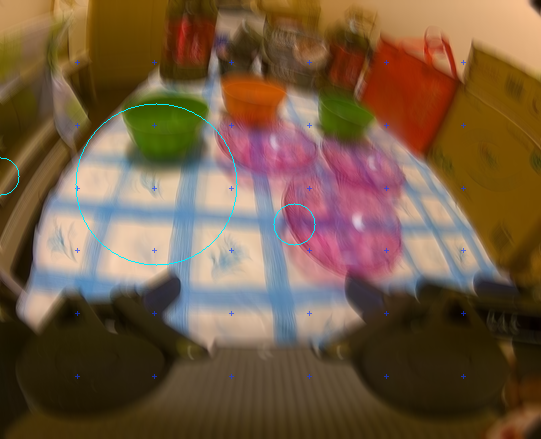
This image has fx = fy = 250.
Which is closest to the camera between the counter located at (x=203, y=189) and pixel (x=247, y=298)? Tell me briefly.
That would be pixel (x=247, y=298).
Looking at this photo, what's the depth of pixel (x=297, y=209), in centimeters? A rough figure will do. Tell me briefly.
37 cm or so.
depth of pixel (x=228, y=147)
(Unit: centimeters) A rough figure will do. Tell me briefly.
43 cm or so.
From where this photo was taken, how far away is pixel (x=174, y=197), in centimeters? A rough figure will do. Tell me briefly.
I'd estimate 34 cm.
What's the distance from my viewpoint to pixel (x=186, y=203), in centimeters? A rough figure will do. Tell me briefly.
Pixel (x=186, y=203) sits about 34 cm away.
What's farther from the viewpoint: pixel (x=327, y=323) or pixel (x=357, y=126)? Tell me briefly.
It would be pixel (x=357, y=126).
